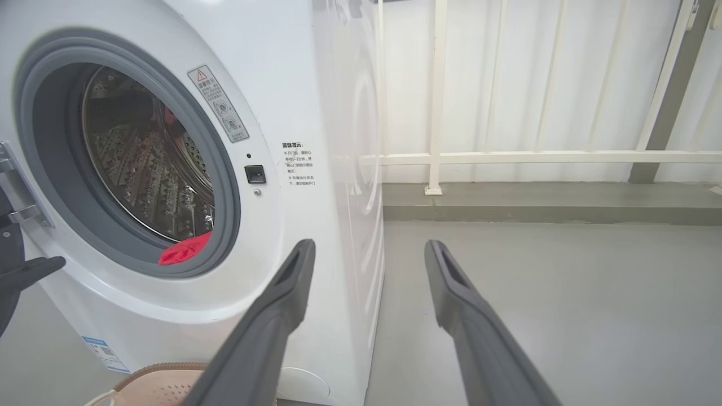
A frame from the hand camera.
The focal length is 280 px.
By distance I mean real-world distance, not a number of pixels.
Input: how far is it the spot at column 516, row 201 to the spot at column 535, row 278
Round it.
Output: 41 cm or so.
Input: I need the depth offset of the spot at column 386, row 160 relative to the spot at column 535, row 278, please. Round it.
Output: Just about 40 cm.
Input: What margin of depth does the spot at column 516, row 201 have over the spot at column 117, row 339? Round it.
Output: 59 cm.
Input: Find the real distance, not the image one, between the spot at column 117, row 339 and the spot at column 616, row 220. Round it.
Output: Estimated: 155 cm.
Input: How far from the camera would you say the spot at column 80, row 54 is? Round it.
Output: The depth is 29 cm.
